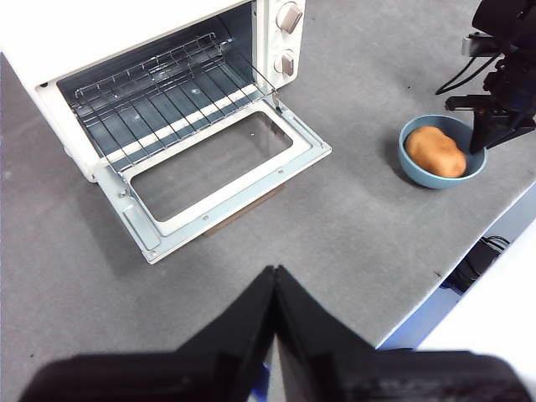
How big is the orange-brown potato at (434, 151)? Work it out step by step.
True size ≈ 9.3 cm
Opposite edges: (410, 133), (462, 173)
Size in the image = √((462 − 410)² + (173 − 133)²) = 66 px
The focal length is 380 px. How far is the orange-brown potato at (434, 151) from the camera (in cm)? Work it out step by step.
Depth = focal length × true size ÷ size in the image = 380 × 9.3 ÷ 66 = 53.5 cm
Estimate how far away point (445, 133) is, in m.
0.584
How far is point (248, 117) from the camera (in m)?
0.625
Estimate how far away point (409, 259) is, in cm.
51.3
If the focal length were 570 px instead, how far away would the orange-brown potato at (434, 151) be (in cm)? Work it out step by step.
Depth = focal length × true size ÷ size in the image = 570 × 9.3 ÷ 66 = 80.3 cm
